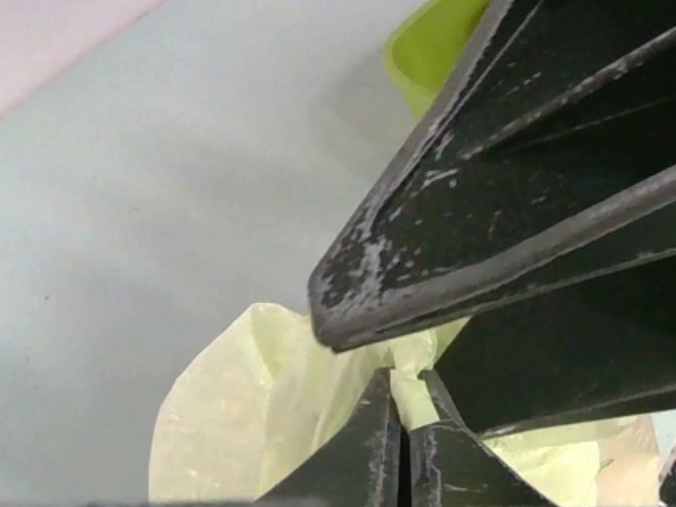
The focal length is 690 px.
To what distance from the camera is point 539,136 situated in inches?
4.20

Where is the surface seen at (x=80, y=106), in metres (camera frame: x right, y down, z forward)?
(-0.257, -0.148, 0.739)

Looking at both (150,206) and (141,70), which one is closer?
(150,206)

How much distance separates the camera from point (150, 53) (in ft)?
2.562

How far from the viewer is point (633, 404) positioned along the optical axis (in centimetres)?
14.8

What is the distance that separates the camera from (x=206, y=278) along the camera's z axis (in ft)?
1.807

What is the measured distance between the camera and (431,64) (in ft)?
1.961

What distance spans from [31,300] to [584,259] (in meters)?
0.553

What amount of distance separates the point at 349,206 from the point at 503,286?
0.474 meters

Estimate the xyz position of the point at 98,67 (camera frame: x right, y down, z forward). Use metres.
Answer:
(-0.252, -0.197, 0.780)

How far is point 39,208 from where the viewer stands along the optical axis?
647 millimetres

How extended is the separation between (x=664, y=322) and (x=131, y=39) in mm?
763

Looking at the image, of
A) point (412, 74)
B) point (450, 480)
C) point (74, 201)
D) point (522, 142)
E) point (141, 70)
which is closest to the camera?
point (450, 480)

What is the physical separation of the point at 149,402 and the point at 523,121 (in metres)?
0.428

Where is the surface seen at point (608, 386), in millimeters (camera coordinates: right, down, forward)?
(62, 30, 149)

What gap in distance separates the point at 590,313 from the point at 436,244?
73mm

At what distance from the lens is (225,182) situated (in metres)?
0.620

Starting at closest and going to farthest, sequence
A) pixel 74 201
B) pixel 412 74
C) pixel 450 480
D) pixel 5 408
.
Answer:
pixel 450 480, pixel 5 408, pixel 412 74, pixel 74 201

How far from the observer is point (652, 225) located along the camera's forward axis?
94 millimetres

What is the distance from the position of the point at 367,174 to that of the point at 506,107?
0.484 metres

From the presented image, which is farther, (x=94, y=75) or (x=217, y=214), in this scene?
(x=94, y=75)

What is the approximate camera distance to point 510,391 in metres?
0.154

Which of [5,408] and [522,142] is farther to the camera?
[5,408]
